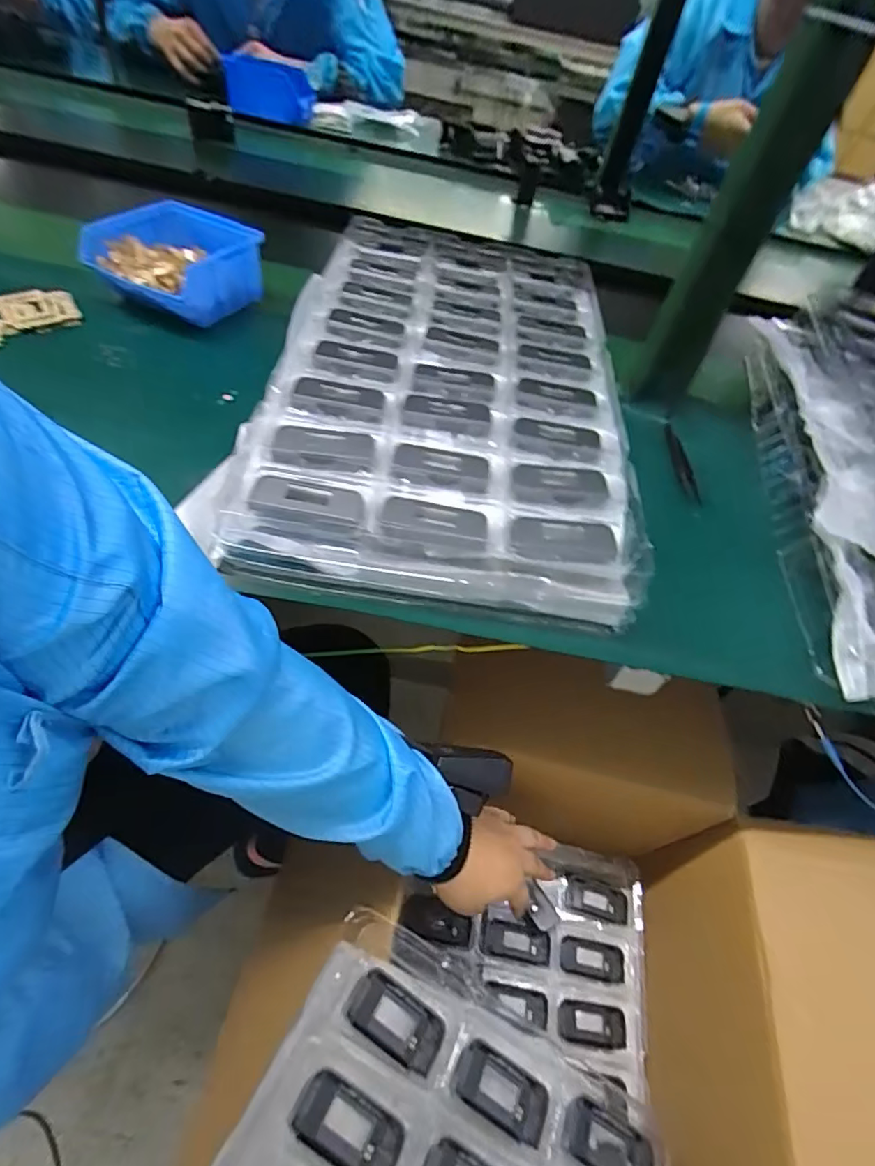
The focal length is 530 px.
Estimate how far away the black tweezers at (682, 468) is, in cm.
52.1
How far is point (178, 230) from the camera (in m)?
0.533
